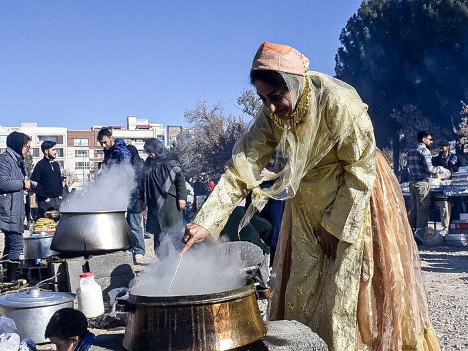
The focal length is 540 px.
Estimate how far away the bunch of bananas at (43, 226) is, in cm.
686.7
